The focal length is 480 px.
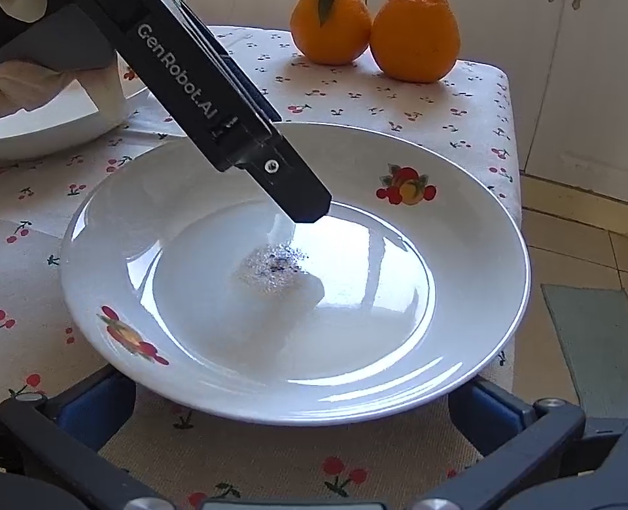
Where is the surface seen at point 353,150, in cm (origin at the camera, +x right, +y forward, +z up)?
(2.0, 23.7, 5.2)

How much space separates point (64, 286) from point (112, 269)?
0.102 ft

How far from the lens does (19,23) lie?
127mm

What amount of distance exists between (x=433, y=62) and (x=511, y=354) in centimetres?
30.1

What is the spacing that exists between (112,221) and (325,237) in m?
0.085

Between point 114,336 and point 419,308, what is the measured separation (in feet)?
0.335

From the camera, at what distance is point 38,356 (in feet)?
0.543

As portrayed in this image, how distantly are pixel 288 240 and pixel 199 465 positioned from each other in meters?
0.095

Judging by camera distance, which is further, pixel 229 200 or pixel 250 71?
pixel 250 71

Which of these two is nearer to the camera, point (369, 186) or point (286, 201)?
point (286, 201)

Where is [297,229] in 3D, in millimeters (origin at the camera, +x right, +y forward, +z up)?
(-7, 201, 10)

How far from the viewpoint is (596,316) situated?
94.0 cm

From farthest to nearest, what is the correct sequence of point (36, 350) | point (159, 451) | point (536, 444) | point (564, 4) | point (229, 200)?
1. point (564, 4)
2. point (229, 200)
3. point (36, 350)
4. point (159, 451)
5. point (536, 444)

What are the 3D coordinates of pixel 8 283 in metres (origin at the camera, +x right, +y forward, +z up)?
(-0.142, 0.196, -0.013)

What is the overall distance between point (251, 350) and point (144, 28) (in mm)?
104

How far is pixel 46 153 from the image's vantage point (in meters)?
0.273

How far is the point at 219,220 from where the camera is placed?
20.2 cm

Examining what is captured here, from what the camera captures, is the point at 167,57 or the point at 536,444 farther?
the point at 167,57

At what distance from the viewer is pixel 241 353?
5.99 inches

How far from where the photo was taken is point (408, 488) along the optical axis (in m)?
0.136

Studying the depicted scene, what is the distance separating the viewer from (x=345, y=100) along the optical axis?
1.211ft

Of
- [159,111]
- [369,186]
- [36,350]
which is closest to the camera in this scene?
[36,350]

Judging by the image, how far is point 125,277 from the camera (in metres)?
0.164
